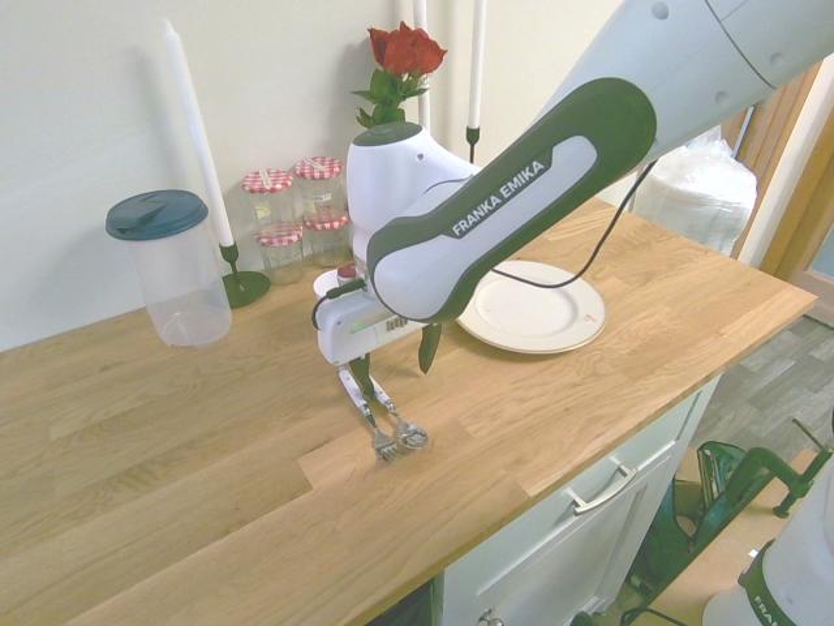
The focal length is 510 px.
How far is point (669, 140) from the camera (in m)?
0.321
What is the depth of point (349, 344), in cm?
58.8
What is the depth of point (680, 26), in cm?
29.3
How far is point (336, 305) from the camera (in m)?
0.562
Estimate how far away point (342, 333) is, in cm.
57.1
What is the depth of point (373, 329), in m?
0.597
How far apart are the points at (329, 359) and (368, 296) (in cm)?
8.5
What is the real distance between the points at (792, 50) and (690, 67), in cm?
5.2
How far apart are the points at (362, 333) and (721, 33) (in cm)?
42.3
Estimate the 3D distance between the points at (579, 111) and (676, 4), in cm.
7.6
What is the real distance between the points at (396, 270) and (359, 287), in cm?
16.5
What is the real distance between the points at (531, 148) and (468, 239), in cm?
7.9
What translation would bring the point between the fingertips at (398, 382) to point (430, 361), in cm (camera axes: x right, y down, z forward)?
4.5, -2.9, -0.1
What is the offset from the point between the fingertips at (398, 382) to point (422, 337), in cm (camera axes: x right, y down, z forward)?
3.4, -6.4, -2.6
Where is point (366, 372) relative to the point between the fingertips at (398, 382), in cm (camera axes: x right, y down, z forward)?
-3.7, -2.2, -6.5
